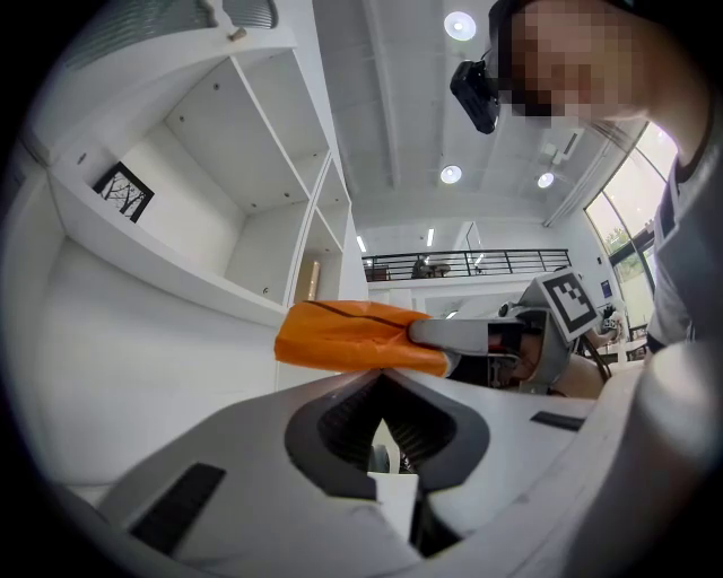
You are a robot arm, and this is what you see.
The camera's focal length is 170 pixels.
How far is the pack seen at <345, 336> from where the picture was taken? Around 15.3 centimeters
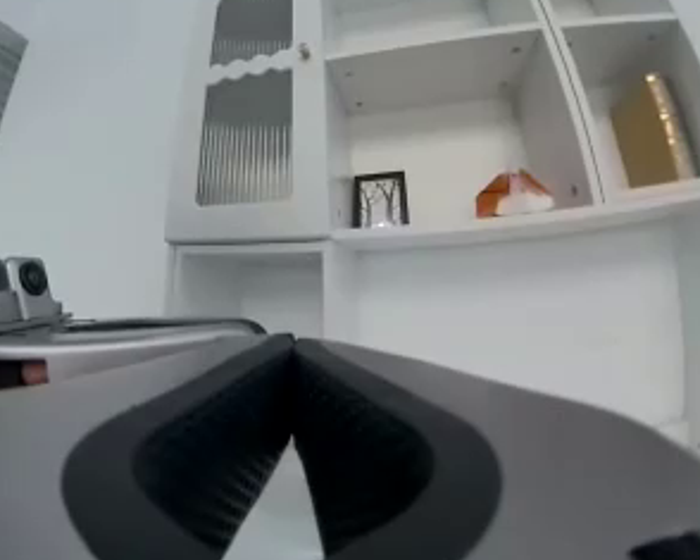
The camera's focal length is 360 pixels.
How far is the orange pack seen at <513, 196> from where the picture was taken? Around 48.1 centimeters
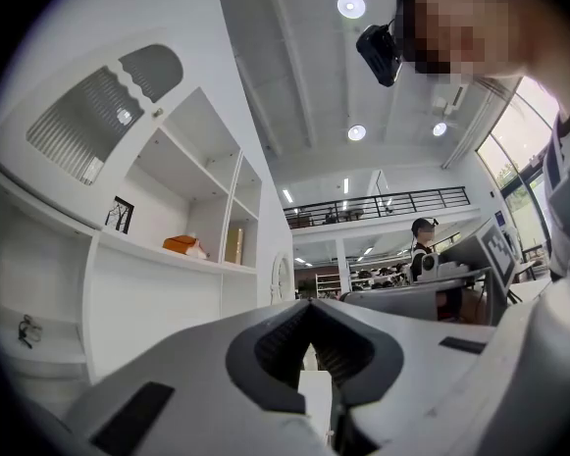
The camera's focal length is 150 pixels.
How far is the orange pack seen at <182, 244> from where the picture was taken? Around 44.1 centimeters
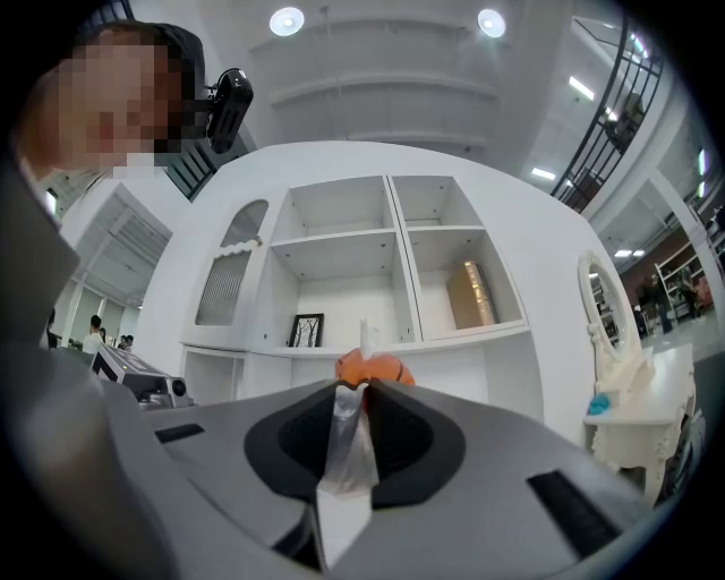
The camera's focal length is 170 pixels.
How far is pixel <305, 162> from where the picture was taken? Around 114.9 centimeters
